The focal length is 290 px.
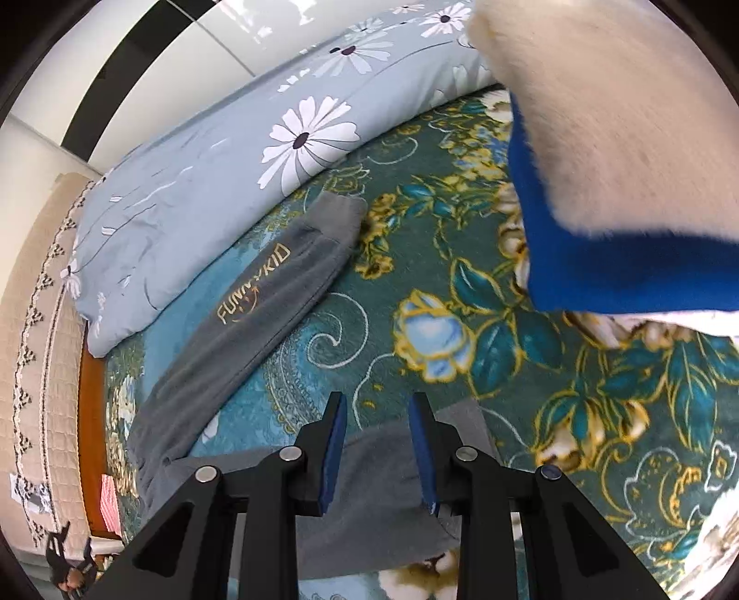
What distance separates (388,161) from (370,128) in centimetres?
7.0

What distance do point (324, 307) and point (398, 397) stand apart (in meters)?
0.136

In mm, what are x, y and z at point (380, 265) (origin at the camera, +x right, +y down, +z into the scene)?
(9, -61, 302)

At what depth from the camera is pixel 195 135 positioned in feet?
2.114

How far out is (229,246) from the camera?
0.471 m

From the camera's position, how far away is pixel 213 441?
1.172 ft

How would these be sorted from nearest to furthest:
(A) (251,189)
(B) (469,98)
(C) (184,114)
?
(B) (469,98), (A) (251,189), (C) (184,114)

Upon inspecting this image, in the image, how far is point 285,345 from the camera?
33.5 cm

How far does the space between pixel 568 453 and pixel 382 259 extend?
0.263 m

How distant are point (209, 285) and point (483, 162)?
1.618 feet

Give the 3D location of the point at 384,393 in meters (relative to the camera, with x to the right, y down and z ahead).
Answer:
(0.011, 0.067, 0.259)

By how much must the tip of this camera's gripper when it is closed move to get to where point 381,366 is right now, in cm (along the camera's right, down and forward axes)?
(0.7, 0.5, 14.0)

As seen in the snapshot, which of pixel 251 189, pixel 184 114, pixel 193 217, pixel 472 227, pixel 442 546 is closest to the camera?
pixel 442 546

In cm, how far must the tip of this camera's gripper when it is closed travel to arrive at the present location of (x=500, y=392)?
13.4

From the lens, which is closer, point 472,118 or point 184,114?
point 472,118

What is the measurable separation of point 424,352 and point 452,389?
0.043m

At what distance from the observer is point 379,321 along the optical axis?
28.4 cm

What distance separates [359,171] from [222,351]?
0.327 meters

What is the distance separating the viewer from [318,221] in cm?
33.9

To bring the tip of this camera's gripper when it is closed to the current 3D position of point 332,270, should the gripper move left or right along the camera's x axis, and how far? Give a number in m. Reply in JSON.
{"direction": "left", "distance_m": 0.045}

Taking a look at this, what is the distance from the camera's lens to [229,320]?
386mm

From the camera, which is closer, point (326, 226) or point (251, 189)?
point (326, 226)

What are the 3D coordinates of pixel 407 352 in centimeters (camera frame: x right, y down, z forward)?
(3.3, 2.8, 26.0)

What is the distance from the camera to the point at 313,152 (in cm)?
37.0

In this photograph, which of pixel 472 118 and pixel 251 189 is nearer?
pixel 472 118

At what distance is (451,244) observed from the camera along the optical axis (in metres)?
0.271

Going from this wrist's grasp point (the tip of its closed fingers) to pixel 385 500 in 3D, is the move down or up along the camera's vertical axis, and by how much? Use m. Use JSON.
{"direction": "down", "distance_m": 0.121}
